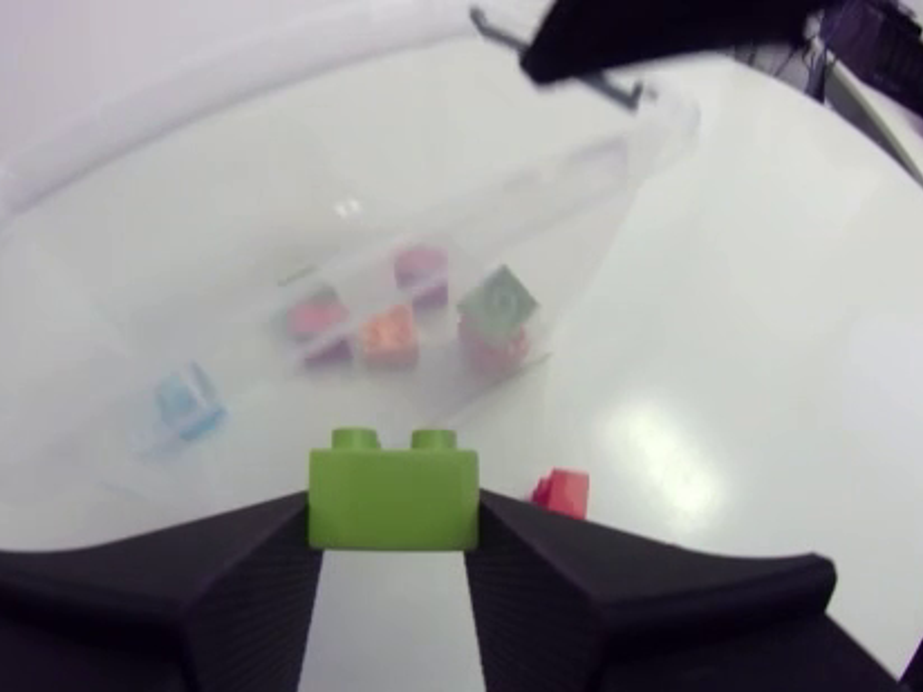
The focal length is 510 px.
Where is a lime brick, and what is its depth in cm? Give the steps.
Position in the image: (395, 487)
Edge pixels: (308, 489), (478, 489)
Span in the image = 478 - 308 = 170 px
Actual span ≈ 3.4 cm
Depth = focal length * actual span / span in the image = 510 * 3.4 / 170 = 10.2 cm
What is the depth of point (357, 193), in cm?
31.5
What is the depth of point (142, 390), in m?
0.102
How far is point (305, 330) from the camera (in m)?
0.117
